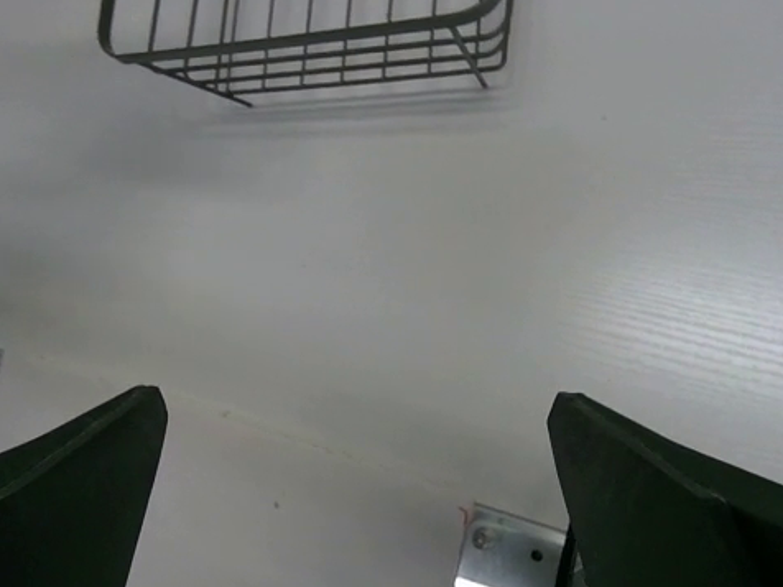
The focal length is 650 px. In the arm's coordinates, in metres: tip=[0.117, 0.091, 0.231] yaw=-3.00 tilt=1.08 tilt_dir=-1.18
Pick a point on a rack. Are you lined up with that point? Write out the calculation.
Rack: pixel (247, 5)
Spot straight below the gripper: (534, 412)
Error right in the picture: about -0.193 m
Error up in the picture: about 0.301 m
Picture right, in the arm's axes = (cos(yaw), sin(yaw)) = (cos(-3.00), sin(-3.00)) = (-0.990, -0.141)
Picture up, in the arm's axes = (-sin(yaw), cos(yaw)) = (0.141, -0.990)
Move = error right * picture right + error up * picture up = -0.193 * (-0.990, -0.141) + 0.301 * (0.141, -0.990) = (0.234, -0.271) m
New position = tip + move = (0.117, 0.091) + (0.234, -0.271) = (0.351, -0.180) m
Length of the move = sqrt(0.234^2 + (-0.271)^2) = 0.358 m
Lined up (within 0.02 m)? 0.358 >= 0.02, so no
